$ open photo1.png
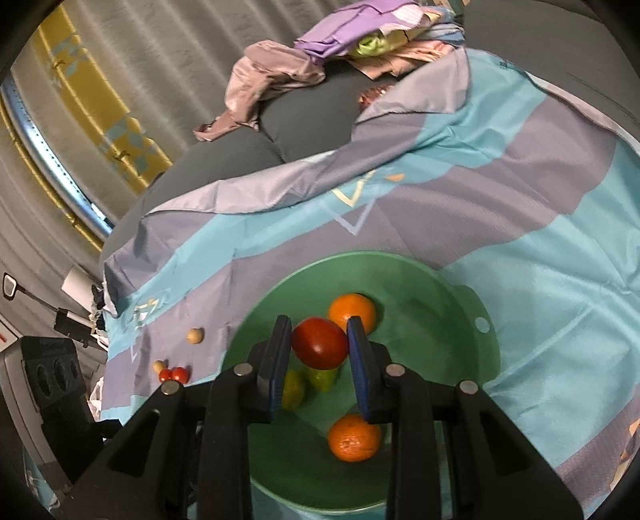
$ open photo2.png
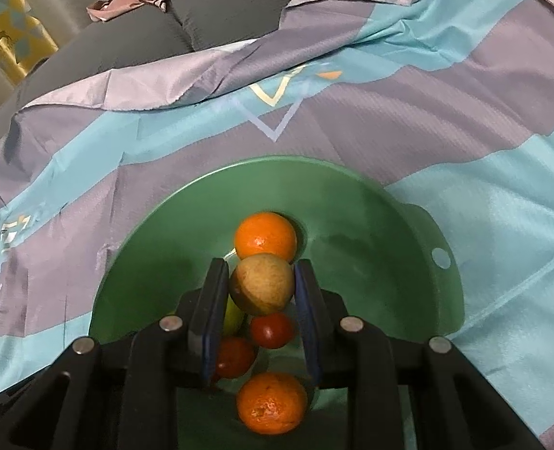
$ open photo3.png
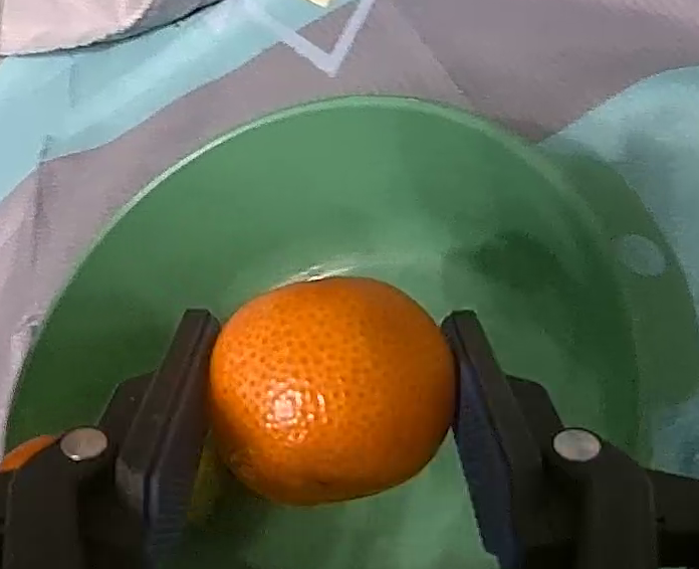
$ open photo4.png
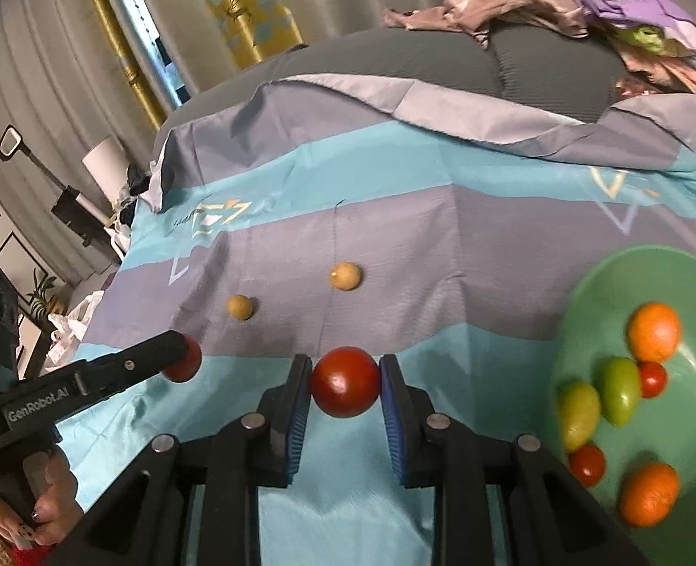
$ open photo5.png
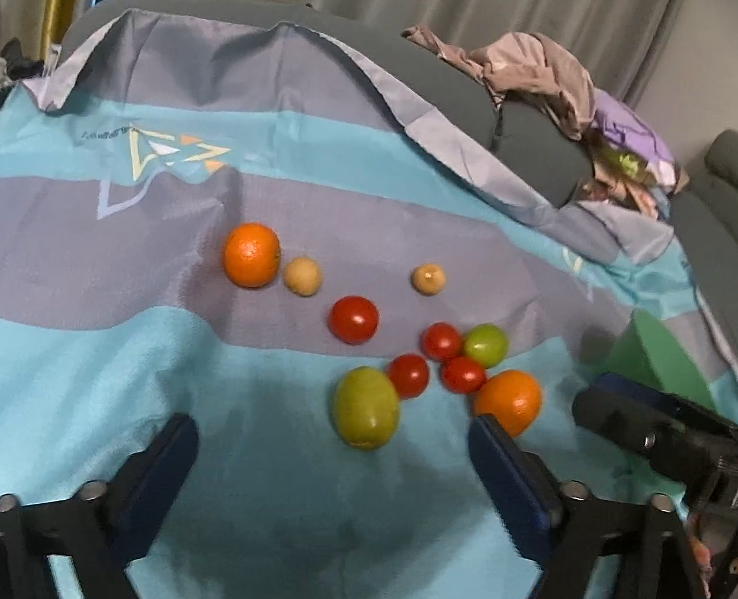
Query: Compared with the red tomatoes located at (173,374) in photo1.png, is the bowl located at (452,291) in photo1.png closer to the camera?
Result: Yes
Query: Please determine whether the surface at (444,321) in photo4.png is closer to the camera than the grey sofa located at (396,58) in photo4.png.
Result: Yes
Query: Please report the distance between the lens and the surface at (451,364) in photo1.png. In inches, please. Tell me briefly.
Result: Depth: 6.4 inches.
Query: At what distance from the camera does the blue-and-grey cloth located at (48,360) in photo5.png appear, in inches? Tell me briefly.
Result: Maybe 5.2 inches.
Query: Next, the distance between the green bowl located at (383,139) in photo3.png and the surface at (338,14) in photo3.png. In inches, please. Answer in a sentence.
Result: I get 7.1 inches.
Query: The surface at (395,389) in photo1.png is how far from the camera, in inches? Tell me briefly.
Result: 2.7 inches, roughly.
